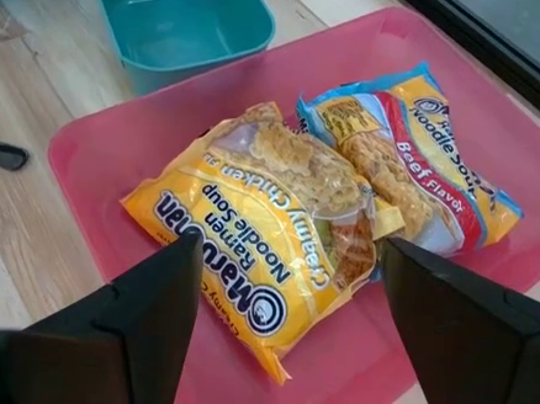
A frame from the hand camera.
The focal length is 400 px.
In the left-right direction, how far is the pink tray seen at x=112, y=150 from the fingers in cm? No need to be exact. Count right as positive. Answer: -9
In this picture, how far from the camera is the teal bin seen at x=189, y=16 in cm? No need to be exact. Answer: 34
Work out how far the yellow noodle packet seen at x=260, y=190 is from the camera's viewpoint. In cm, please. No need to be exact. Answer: 22
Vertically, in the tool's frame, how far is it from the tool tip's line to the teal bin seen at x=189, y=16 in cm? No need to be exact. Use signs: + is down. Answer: -7
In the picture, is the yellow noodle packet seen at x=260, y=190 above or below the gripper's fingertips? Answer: above
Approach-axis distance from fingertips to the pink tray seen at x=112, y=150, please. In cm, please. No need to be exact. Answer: 13
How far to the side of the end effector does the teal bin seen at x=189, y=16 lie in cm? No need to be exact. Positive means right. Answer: -7
